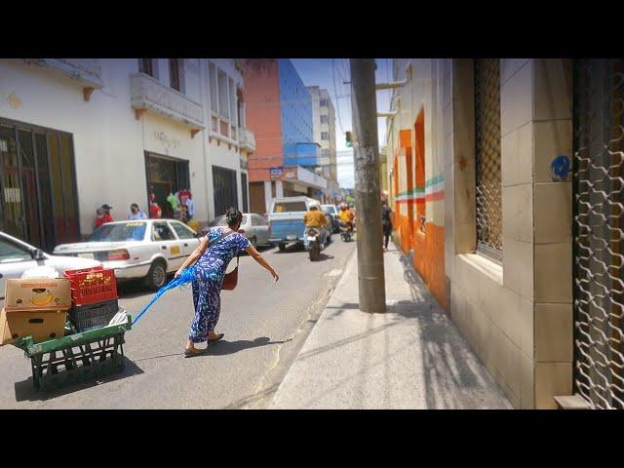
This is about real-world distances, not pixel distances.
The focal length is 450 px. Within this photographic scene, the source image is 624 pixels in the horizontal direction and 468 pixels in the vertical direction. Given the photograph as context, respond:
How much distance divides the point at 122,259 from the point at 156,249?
707 mm

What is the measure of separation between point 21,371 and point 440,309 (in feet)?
16.4

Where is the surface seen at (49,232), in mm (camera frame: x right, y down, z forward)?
(-6932, -39, 11961)

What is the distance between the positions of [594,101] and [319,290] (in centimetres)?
641

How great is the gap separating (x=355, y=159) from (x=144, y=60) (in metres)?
11.8

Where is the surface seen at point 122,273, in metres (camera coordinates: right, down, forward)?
(-3.25, 0.68, 7.78)

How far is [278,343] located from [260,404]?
1.65m

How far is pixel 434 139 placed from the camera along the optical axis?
661 cm

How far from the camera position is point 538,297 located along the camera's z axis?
9.40 ft

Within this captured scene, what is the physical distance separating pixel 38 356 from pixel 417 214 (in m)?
7.42

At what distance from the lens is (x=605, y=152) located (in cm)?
252

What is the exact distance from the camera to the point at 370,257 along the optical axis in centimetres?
628

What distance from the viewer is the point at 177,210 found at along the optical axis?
1363 centimetres

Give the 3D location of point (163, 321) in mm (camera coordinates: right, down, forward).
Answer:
(-2015, 1183, 6145)

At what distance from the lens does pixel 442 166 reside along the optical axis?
596 centimetres

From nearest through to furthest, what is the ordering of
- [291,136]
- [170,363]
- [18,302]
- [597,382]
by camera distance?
[597,382], [18,302], [170,363], [291,136]

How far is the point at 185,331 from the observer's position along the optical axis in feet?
18.6

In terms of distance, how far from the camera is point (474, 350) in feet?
14.6

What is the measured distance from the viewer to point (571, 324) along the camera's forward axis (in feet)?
9.26

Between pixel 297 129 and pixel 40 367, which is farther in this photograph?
pixel 297 129

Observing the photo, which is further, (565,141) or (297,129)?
(297,129)

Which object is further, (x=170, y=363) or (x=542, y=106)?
(x=170, y=363)

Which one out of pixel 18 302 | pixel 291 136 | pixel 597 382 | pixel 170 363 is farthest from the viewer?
pixel 291 136
